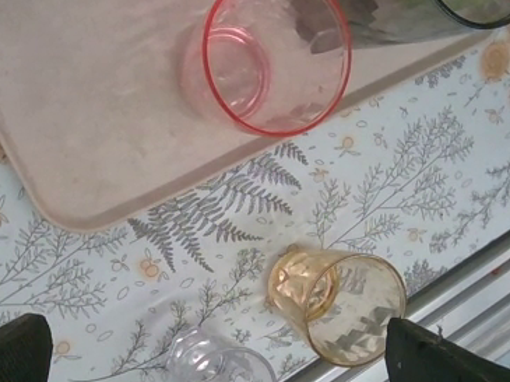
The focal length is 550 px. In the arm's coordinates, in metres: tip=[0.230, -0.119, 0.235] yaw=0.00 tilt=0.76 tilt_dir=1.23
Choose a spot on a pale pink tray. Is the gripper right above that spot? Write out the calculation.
Pale pink tray: pixel (63, 39)
Going straight down, the gripper lands at: (114, 234)
Offset right in the image ≈ -0.028 m
Offset up in the image ≈ 0.121 m
Image right, in the arm's axes = (cos(yaw), sin(yaw)) = (cos(0.00), sin(0.00)) = (1.000, 0.000)
Image up, in the arm's axes = (-sin(yaw), cos(yaw)) = (0.000, 1.000)
Move = offset right × image right + offset up × image up = -0.028 × (1.000, 0.000) + 0.121 × (0.000, 1.000) = (-0.028, 0.121) m
Target = tip + move = (0.230, -0.119) + (-0.028, 0.121) = (0.202, 0.002) m
Distance to move = √((-0.028)² + 0.121²) = 0.124 m
Lined up (within 0.02 m)? 0.124 ≥ 0.02, so no
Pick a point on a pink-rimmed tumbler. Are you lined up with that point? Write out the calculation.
Pink-rimmed tumbler: pixel (264, 69)
Going straight down, the gripper lands at: (114, 234)
Offset right in the image ≈ 0.103 m
Offset up in the image ≈ 0.109 m
Image right, in the arm's axes = (cos(yaw), sin(yaw)) = (cos(0.00), sin(0.00)) = (1.000, 0.000)
Image up, in the arm's axes = (-sin(yaw), cos(yaw)) = (0.000, 1.000)
Move = offset right × image right + offset up × image up = 0.103 × (1.000, 0.000) + 0.109 × (0.000, 1.000) = (0.103, 0.109) m
Target = tip + move = (0.230, -0.119) + (0.103, 0.109) = (0.333, -0.010) m
Distance to move = √(0.103² + 0.109²) = 0.150 m
Lined up (within 0.02 m)? 0.150 ≥ 0.02, so no
